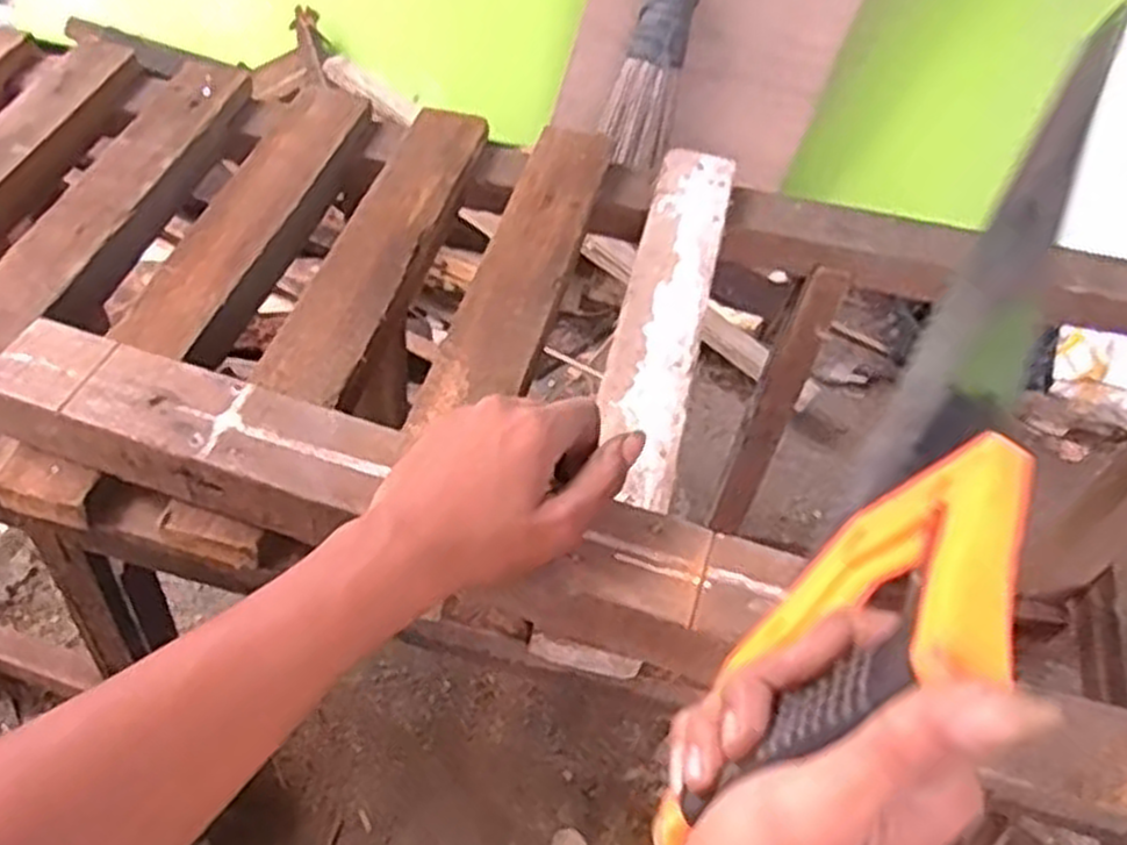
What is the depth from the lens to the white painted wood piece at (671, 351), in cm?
61.2
